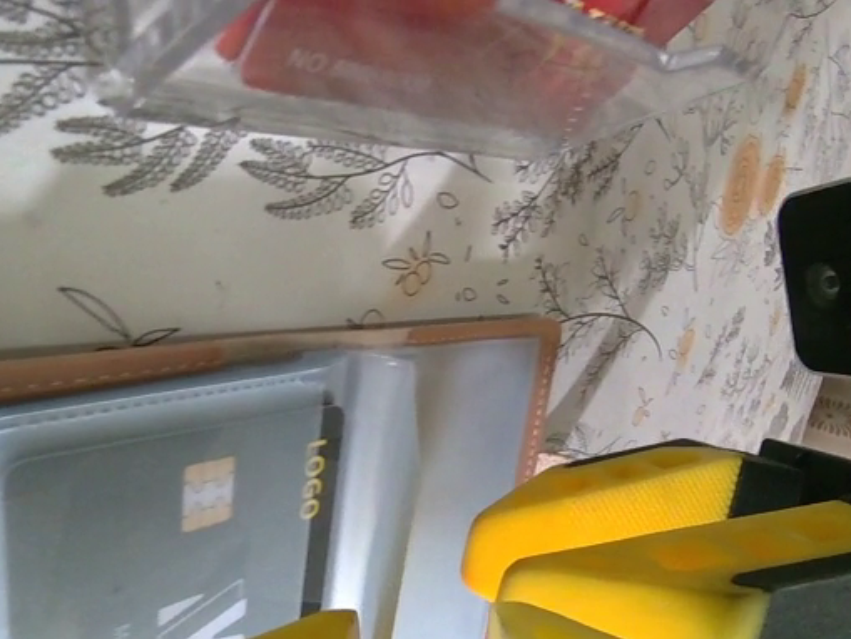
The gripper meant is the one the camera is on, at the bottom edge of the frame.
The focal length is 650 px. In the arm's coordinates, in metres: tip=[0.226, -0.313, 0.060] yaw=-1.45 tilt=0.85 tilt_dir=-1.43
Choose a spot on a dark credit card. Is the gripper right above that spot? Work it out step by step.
Dark credit card: at (189, 541)
Where the gripper would land: (281, 545)
Gap right in the picture ≈ -0.016 m
Gap up in the picture ≈ 0.010 m
Picture right, in the arm's axes = (cos(yaw), sin(yaw)) = (cos(-1.45), sin(-1.45)) = (0.121, -0.993)
Picture up, in the arm's axes = (-sin(yaw), cos(yaw)) = (0.993, 0.121)
Move = gap right * picture right + gap up * picture up = -0.016 * (0.121, -0.993) + 0.010 * (0.993, 0.121) = (0.008, 0.017) m
New position = tip + move = (0.226, -0.313) + (0.008, 0.017) = (0.234, -0.296) m
Length of the move = sqrt(0.008^2 + 0.017^2) = 0.019 m
Lined up (within 0.02 m)? 0.019 < 0.02, so yes
